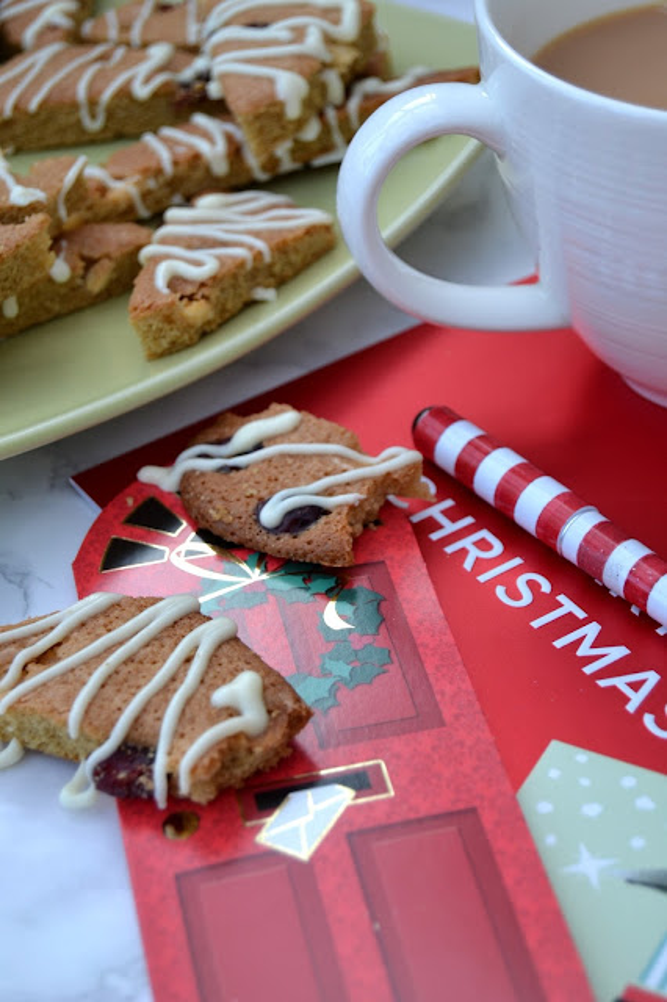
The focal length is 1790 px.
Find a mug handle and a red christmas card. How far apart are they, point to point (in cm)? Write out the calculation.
Mug handle: at (365, 193), depth ≈ 40.9 cm
Red christmas card: at (346, 799), depth ≈ 37.4 cm
Gap across the image ≈ 13.3 cm
Depth gap = 40.9 − 37.4 = 3.5 cm
Distance = √(gap across the image² + depth gap²) = √(13.3² + 3.5²) = 13.8 cm
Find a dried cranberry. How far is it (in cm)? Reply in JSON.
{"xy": [295, 519], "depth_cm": 42.0}
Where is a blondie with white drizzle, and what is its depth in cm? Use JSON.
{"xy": [288, 482], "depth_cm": 42.7}
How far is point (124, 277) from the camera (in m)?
0.493
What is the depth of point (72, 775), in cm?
38.8
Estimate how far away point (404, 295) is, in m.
0.429
